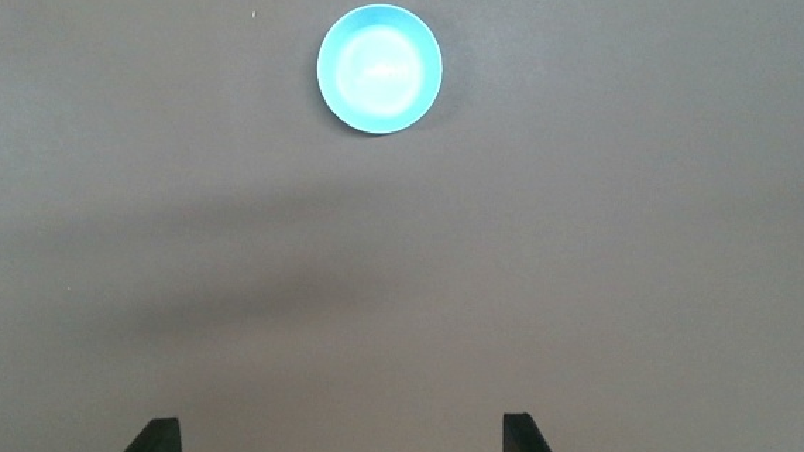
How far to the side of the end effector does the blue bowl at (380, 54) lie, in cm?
Right by 1.6 cm.

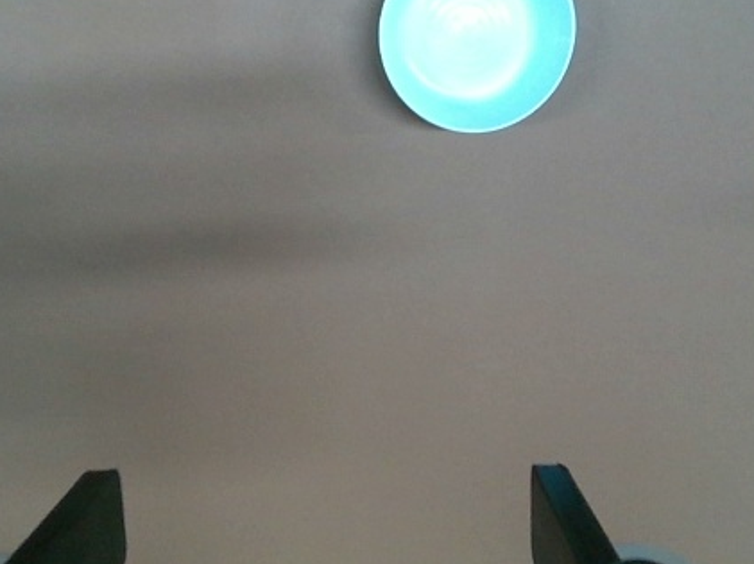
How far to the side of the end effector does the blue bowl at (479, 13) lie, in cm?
Right by 8.2 cm.

